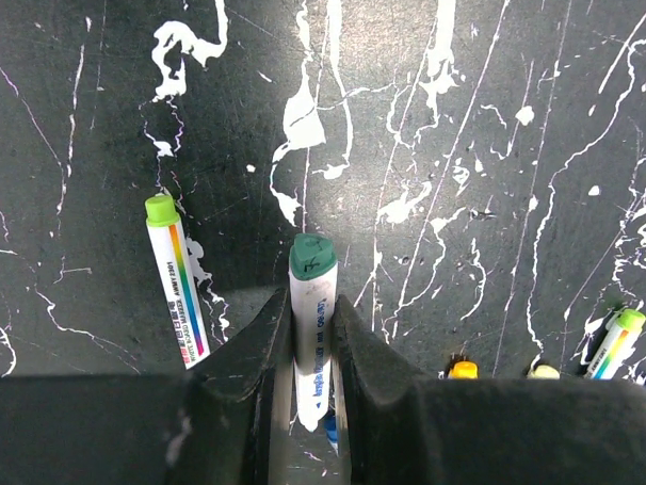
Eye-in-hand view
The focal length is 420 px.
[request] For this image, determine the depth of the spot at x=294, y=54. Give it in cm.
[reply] about 12.7 centimeters
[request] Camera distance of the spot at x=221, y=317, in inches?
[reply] about 6.5 inches
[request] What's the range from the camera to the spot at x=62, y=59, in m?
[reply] about 0.117 meters
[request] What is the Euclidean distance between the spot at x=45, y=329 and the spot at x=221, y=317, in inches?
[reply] about 2.6 inches
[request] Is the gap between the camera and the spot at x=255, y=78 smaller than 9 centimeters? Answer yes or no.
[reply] no
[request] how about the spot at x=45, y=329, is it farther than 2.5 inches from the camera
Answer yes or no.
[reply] yes
